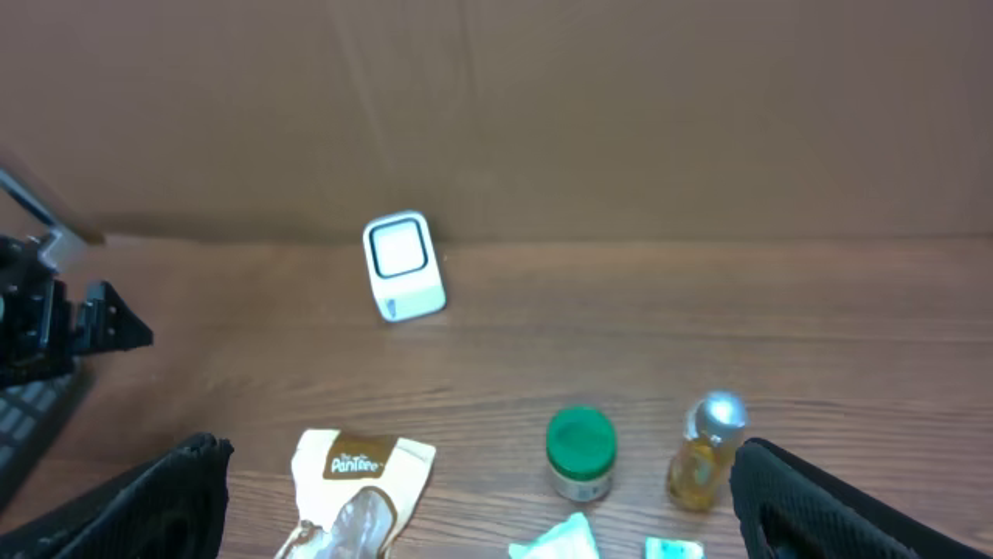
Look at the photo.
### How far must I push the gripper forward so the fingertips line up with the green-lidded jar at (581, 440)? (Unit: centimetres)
29.0

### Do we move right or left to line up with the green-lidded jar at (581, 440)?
right

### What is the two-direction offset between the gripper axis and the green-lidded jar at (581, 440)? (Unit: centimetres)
8.0 to the right; 25.9 down

